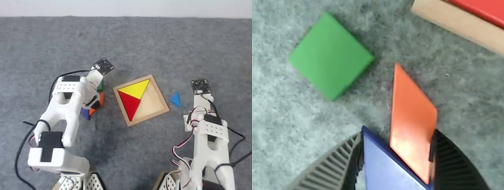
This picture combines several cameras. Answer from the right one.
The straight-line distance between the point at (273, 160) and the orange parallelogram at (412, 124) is 10.1 centimeters.
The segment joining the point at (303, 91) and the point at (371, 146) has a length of 5.4 centimeters.
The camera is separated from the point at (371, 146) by 12.7 centimeters.
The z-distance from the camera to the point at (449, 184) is 8.1 centimeters.
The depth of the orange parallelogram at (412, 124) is 12.3 centimeters.
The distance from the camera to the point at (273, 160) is 15.4 centimeters.
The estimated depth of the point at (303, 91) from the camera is 13.7 centimeters.
